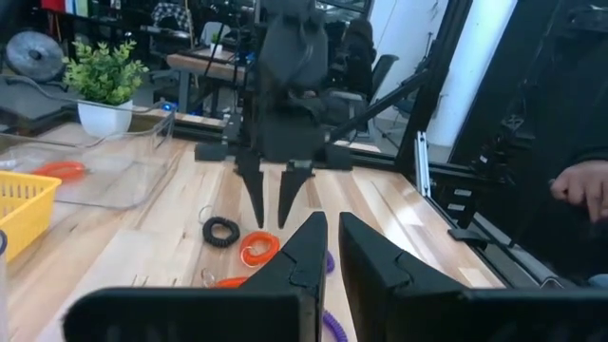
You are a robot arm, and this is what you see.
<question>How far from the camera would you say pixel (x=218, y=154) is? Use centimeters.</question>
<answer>~32.8 centimetres.</answer>
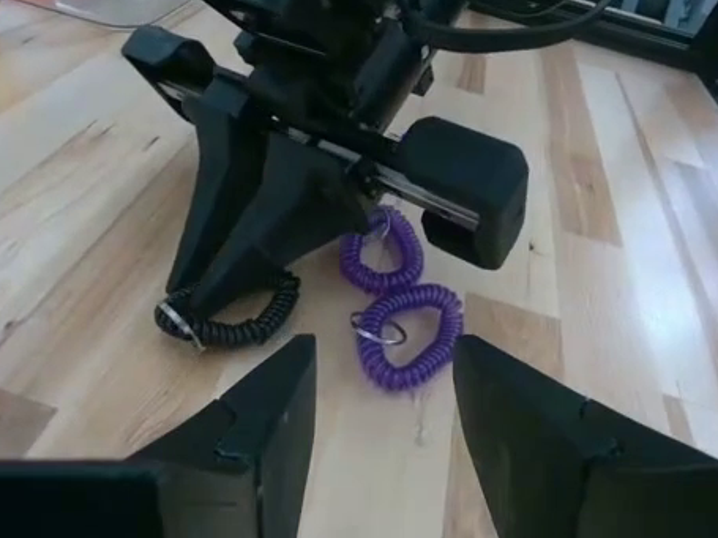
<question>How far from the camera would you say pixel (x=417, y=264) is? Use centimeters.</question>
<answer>~23.9 centimetres.</answer>
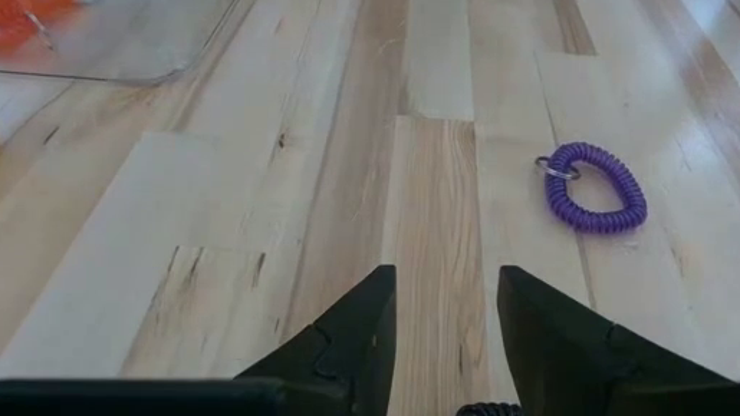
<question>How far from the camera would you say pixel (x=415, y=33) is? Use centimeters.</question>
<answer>~31.7 centimetres.</answer>
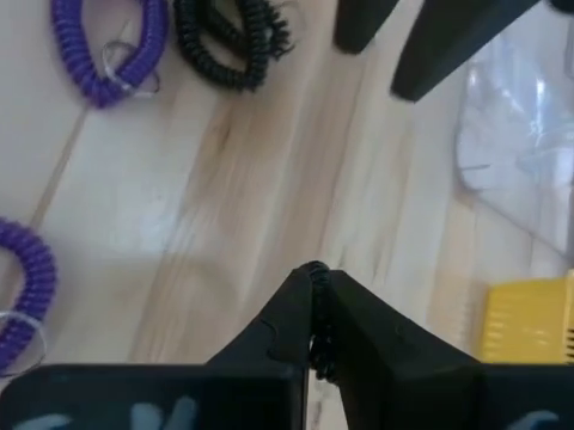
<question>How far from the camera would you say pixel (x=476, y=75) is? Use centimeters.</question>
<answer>~29.4 centimetres.</answer>
